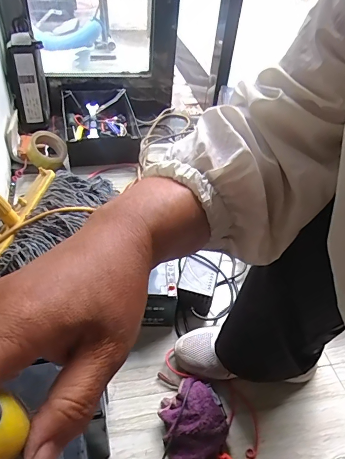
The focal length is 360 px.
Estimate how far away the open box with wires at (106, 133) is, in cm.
112.2
